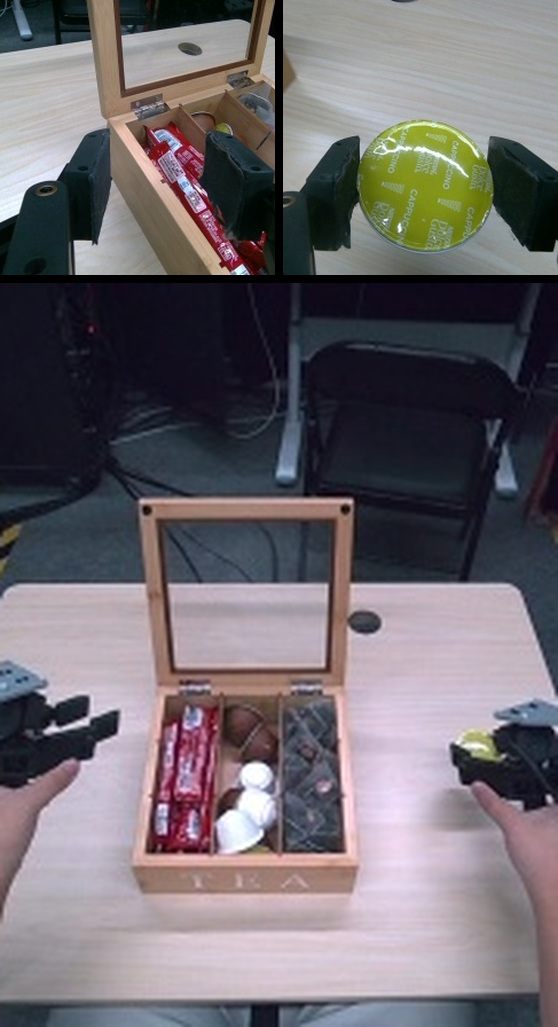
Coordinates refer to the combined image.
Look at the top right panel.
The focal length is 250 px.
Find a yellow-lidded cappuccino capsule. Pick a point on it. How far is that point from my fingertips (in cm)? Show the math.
Where the fingertips would meet: pixel (421, 151), depth ~ 11.2 cm
Yellow-lidded cappuccino capsule: pixel (425, 185), depth ~ 8.2 cm
Forward = object depth - fingertip depth = 8.2 - 11.2 = -3.0 cm
Right of the fingertips ~ -0.1 cm
Down from the fingertips ~ 0.9 cm
Total distance = sqrt(forward**2 + right**2 + down**2) = sqrt((-3.0)**2 + (-0.1)**2 + 0.9**2) = 3.1 cm
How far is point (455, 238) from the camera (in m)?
0.077
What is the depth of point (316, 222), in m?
0.070
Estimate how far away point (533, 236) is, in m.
0.071
